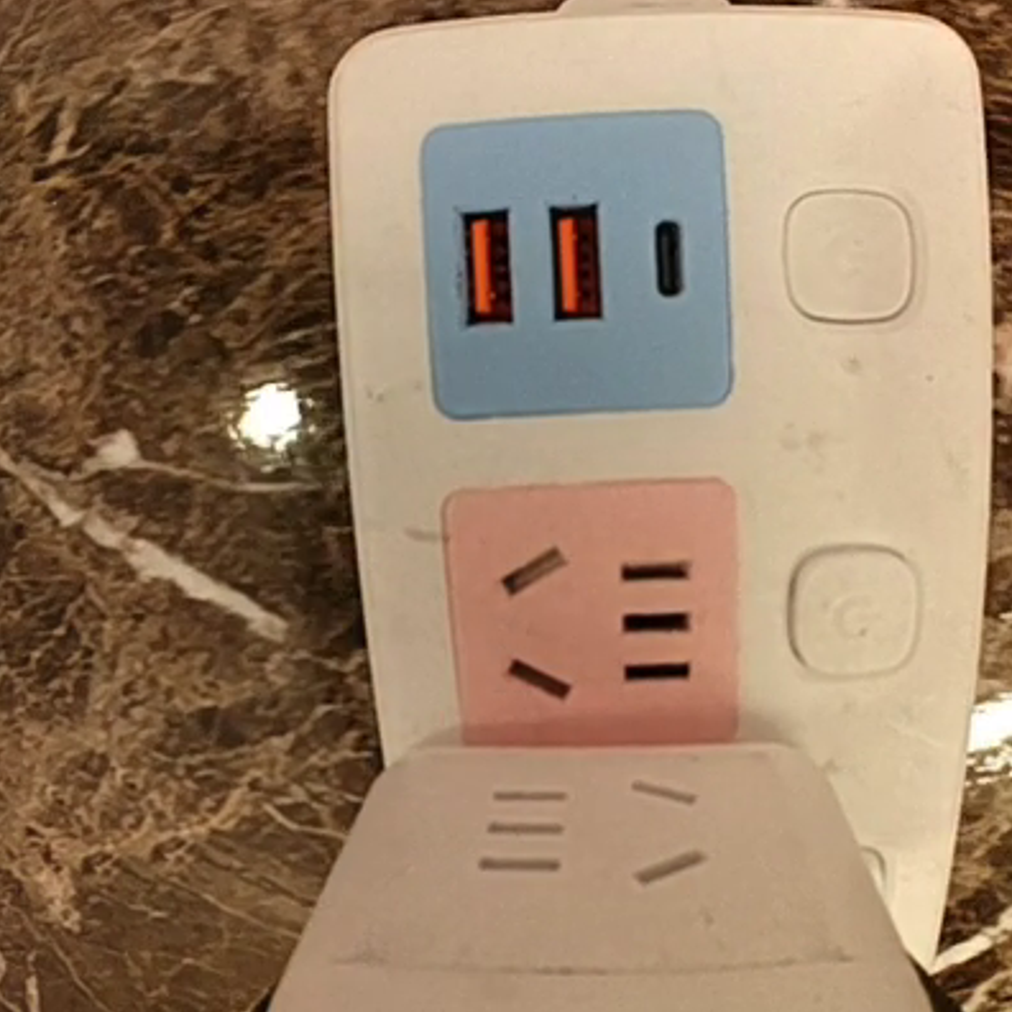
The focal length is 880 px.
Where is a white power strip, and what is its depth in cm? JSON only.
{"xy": [663, 233], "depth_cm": 9.3}
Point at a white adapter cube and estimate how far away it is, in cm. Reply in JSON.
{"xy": [566, 941], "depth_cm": 6.9}
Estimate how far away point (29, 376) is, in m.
0.129
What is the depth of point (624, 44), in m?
0.088
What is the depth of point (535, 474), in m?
0.099
